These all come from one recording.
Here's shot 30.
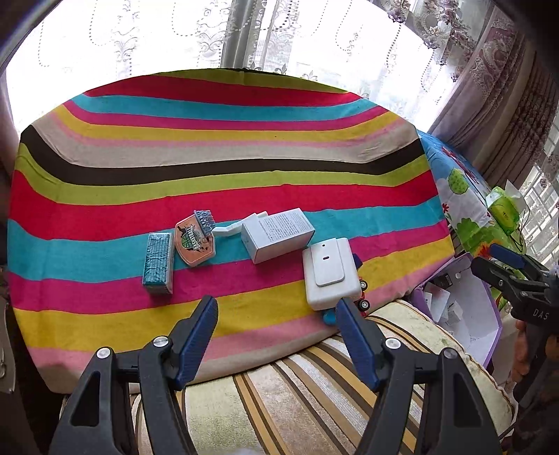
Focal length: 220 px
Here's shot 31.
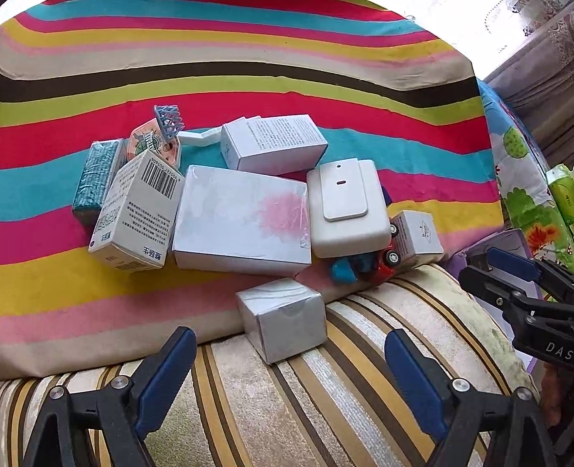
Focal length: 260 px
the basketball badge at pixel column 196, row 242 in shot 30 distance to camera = 9.8 in.
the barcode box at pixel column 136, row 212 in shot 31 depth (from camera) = 5.1 in.
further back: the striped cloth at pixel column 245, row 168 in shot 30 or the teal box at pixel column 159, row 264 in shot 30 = The striped cloth.
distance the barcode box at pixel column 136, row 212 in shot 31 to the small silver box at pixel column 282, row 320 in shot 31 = 4.1 in.
